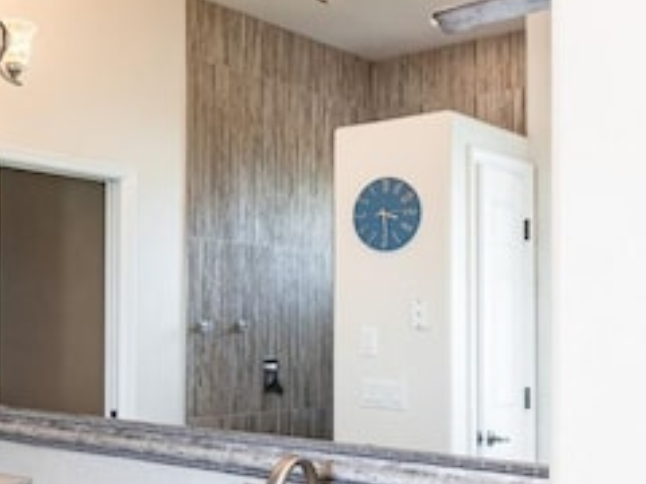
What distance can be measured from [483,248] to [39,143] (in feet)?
4.98

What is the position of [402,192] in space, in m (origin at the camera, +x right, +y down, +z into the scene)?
(0.16, -0.10, 2.13)

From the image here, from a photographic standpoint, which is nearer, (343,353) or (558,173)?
(558,173)

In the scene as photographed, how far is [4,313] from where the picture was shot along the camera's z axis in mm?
2971

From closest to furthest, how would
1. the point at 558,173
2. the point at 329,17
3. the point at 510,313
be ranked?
the point at 558,173, the point at 510,313, the point at 329,17

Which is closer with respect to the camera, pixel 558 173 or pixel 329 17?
pixel 558 173

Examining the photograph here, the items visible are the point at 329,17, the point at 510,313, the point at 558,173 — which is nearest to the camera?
the point at 558,173

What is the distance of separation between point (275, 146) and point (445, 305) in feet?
1.92

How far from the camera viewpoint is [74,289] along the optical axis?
109 inches

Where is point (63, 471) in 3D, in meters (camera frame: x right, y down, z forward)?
(-0.72, 0.64, 2.72)

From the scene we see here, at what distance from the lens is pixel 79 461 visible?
2675 millimetres

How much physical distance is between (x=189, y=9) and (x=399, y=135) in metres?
0.74

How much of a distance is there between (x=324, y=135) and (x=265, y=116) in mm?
199

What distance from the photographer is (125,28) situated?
106 inches

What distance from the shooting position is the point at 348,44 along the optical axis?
2.23m

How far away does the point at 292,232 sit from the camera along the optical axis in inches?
90.0

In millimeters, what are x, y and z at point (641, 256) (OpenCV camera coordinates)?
(223, 11, 738)

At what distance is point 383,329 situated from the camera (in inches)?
84.1

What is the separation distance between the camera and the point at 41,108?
9.59 feet

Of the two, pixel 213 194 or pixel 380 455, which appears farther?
pixel 213 194

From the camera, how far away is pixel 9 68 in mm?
2986

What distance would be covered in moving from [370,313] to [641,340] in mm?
1433

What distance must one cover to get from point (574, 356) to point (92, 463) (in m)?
2.10
